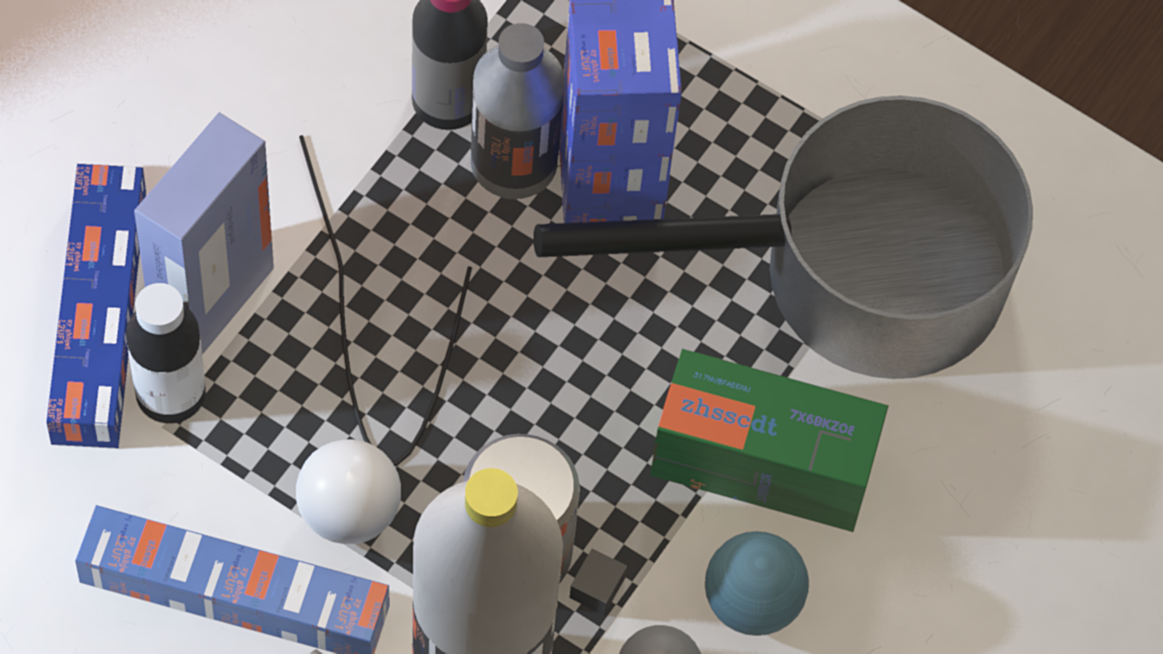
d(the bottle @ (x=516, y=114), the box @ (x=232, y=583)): 0.36 m
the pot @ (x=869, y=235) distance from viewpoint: 2.44 m
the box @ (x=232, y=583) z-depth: 2.27 m
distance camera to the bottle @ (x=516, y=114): 2.35 m
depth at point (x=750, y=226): 2.34 m
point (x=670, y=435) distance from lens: 2.30 m
